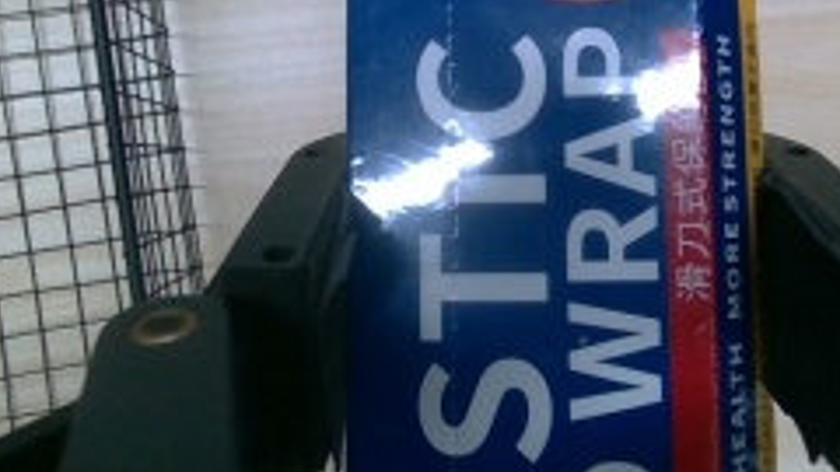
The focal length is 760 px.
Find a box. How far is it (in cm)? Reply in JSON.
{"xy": [561, 414], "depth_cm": 8.1}
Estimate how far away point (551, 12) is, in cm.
8.6
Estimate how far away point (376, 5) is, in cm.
8.6
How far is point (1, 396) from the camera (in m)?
0.248
